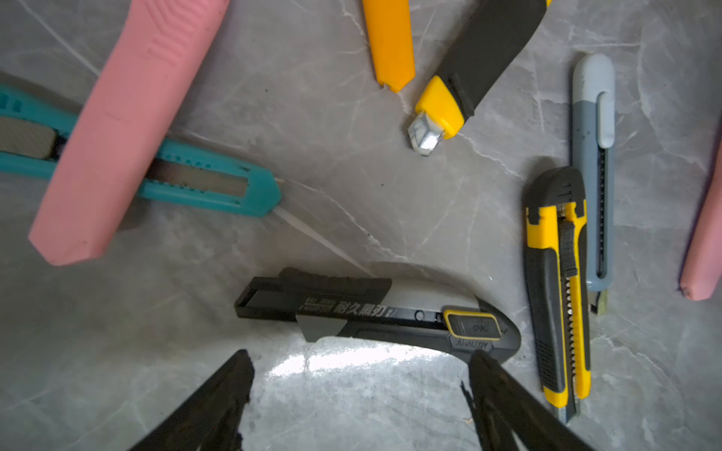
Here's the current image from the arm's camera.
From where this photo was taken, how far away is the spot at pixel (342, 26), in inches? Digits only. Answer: 5.7
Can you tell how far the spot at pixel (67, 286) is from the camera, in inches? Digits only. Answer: 4.6
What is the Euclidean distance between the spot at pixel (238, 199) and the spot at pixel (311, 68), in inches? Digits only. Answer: 3.1
